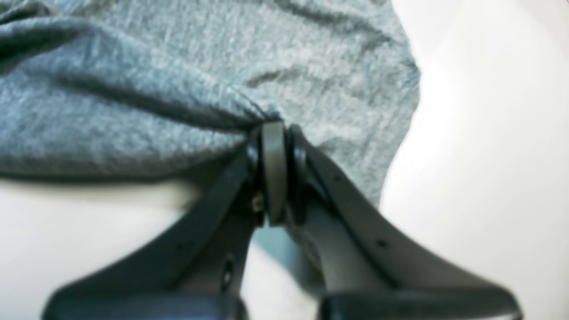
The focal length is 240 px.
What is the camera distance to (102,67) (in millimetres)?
111

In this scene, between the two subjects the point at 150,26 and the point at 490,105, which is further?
the point at 490,105

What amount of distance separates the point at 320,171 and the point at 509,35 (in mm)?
346

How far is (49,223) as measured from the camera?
0.394 feet

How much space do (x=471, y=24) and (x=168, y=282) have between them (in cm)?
34.5

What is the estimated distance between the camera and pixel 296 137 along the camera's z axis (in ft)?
0.340

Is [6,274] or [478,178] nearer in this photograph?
[6,274]

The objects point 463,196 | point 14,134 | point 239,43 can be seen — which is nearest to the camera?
point 14,134

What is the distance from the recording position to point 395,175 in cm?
19.4

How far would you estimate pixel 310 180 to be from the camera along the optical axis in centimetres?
8.7

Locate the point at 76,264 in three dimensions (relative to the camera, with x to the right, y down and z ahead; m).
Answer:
(-0.105, 0.052, 0.121)

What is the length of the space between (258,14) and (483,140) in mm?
239

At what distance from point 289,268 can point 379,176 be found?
0.287ft

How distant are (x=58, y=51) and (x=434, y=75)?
10.55 inches

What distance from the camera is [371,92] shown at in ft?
0.581

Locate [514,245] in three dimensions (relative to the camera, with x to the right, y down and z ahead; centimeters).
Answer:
(22.2, 8.2, 23.4)

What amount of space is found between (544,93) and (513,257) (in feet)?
0.684

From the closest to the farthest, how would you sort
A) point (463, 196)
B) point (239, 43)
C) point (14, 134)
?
point (14, 134), point (239, 43), point (463, 196)

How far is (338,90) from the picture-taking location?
16.9 cm

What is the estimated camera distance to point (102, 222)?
0.127m

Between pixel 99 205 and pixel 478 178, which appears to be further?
pixel 478 178

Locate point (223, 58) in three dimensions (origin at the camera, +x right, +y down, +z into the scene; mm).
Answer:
(-38, -62, 147)

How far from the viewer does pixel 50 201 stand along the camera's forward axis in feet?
0.399
